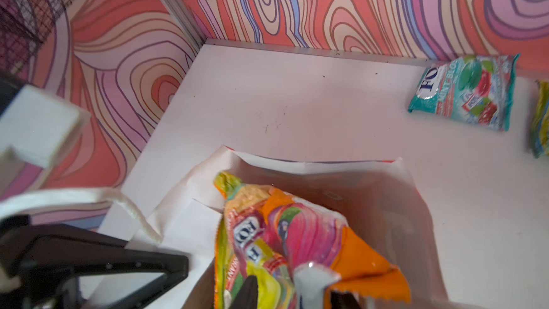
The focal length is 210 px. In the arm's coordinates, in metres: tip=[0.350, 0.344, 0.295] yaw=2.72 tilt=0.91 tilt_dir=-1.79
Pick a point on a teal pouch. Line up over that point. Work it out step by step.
Teal pouch: pixel (463, 91)
Going straight down, the gripper lands at: (287, 286)
Error right in the image ≈ 0.248 m
Error up in the image ≈ 0.259 m
Image right, in the arm's axes = (cos(yaw), sin(yaw)) = (cos(2.72), sin(2.72)) = (-0.912, 0.409)
Image up, in the arm's axes = (-sin(yaw), cos(yaw)) = (-0.409, -0.912)
Move = error right × image right + error up × image up = 0.248 × (-0.912, 0.409) + 0.259 × (-0.409, -0.912) = (-0.332, -0.135) m
New position = tip + move = (0.350, 0.344) + (-0.332, -0.135) = (0.018, 0.209) m
Distance to move = √((-0.332)² + (-0.135)²) = 0.358 m
Already lined up (within 0.02 m)? 0.358 ≥ 0.02, so no
